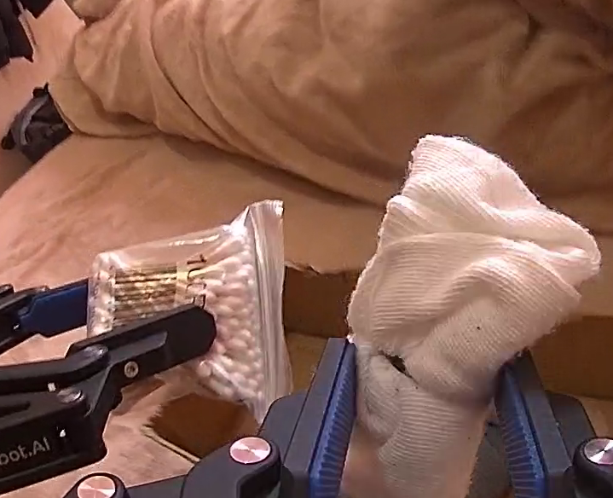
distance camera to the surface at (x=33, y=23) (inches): 64
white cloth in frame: true
